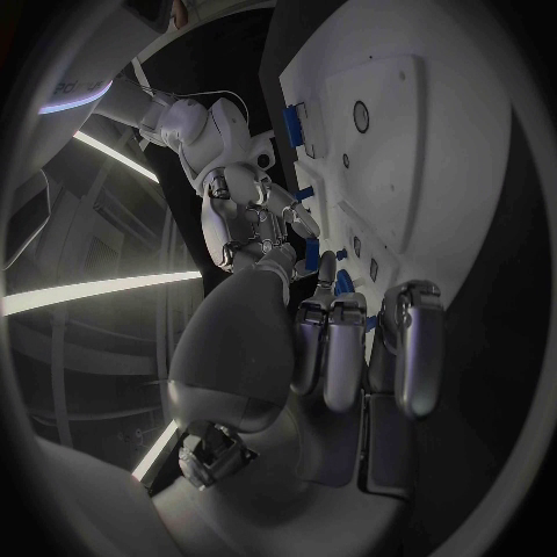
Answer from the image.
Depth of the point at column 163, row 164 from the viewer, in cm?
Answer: 100.9 cm
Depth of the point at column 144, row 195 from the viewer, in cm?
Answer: 191.8 cm
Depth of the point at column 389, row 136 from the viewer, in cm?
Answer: 7.4 cm
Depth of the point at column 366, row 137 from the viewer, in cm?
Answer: 9.8 cm
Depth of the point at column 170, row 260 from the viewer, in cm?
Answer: 212.5 cm
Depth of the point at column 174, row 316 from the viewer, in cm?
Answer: 208.0 cm
